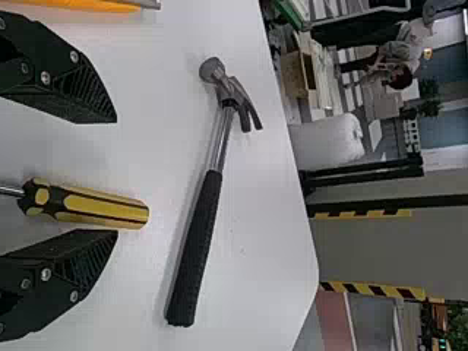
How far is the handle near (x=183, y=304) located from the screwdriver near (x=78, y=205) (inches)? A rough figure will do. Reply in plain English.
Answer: The handle near (x=183, y=304) and the screwdriver near (x=78, y=205) are 5 inches apart.
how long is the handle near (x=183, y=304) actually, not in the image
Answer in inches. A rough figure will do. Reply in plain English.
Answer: At its longest, the handle near (x=183, y=304) measures roughly 5 inches.
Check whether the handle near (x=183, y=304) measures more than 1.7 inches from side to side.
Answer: nope
